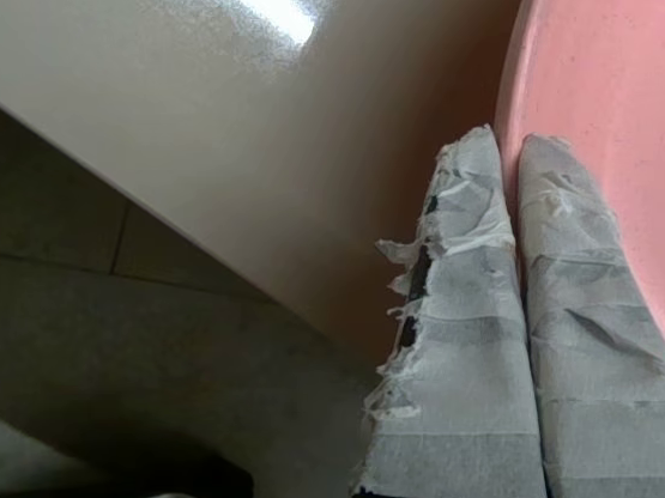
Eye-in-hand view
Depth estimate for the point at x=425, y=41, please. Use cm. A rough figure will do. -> 17 cm
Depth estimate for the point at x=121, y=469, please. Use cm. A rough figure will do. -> 107 cm
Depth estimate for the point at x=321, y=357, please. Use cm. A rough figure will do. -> 113 cm
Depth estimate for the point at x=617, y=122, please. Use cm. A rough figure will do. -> 15 cm
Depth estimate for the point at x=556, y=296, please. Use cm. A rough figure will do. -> 9 cm
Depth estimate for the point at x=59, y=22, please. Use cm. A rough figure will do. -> 15 cm
